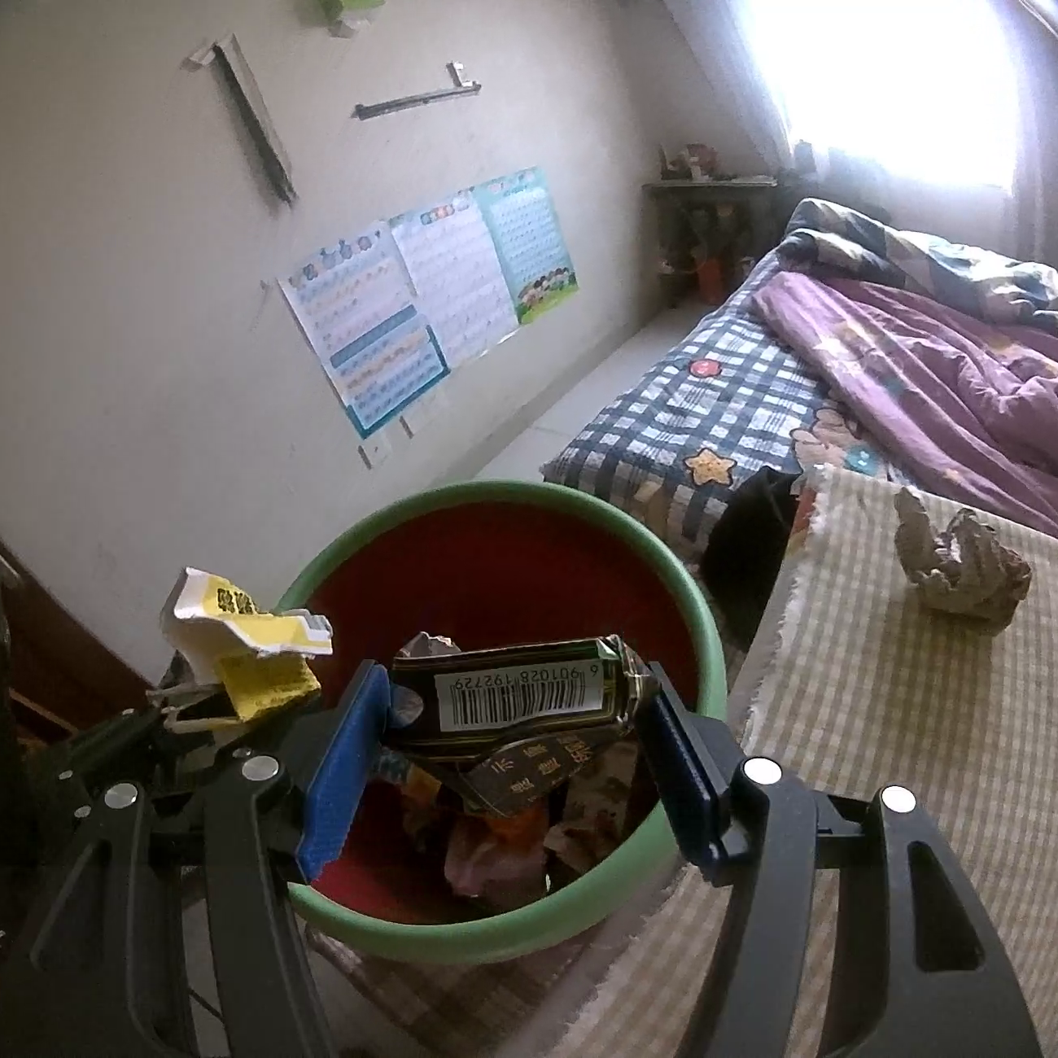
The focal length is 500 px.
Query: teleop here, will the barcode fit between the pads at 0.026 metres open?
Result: yes
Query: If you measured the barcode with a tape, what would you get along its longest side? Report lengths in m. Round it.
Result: 0.03
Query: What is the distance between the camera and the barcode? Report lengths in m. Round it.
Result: 0.10
